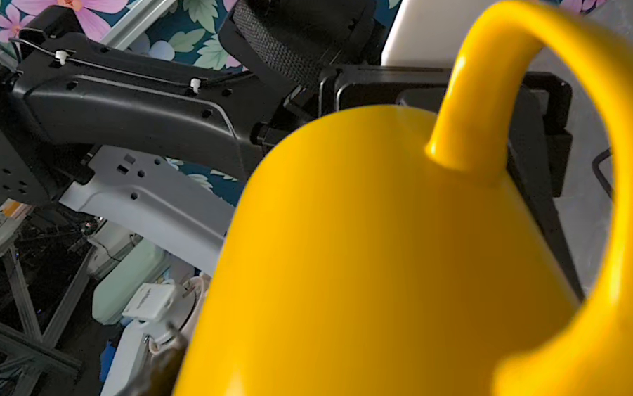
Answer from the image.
I want to know how far the surface at column 274, row 250 is from the camera.
[A] 327mm
[B] 42mm
[C] 83mm
[D] 165mm
C
How far apart, point to point, are the surface at column 284, row 250 and the surface at column 293, row 82?
[A] 316mm
[B] 112mm
[C] 188mm
[D] 67mm
C
Where along the depth axis is the surface at column 478, row 190, counting from the camera?
[A] 302mm
[B] 575mm
[C] 83mm
[D] 159mm
C
dist the surface at column 326, row 200 to the surface at column 478, row 190? [mm]
27mm
Could you figure out which of the surface at column 293, row 82 and the surface at column 80, row 41 is farther away?
[A] the surface at column 293, row 82
[B] the surface at column 80, row 41
B
